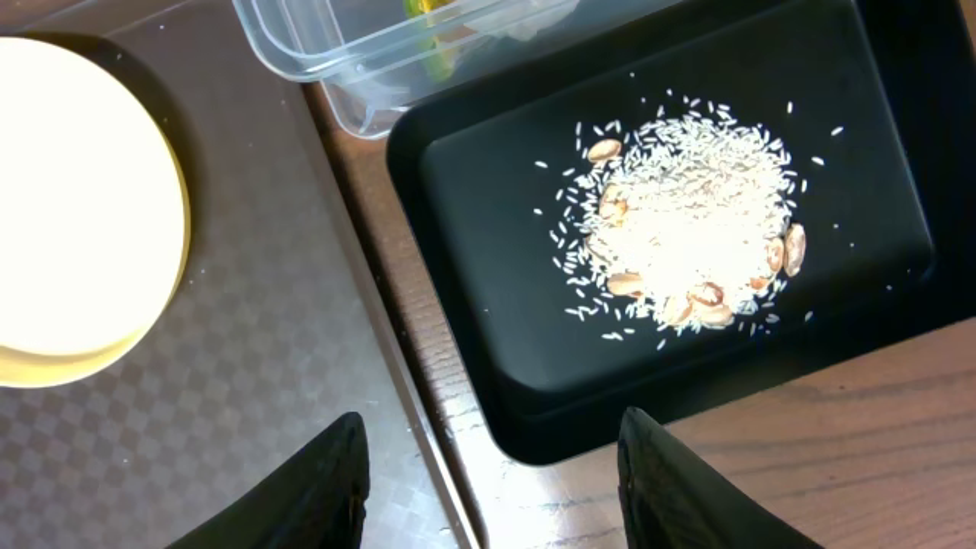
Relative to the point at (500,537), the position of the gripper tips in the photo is higher.
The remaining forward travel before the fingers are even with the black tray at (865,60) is 8 inches.
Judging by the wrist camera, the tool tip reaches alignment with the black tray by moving up.
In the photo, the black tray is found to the right of the gripper.
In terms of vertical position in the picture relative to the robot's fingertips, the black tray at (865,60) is further up.
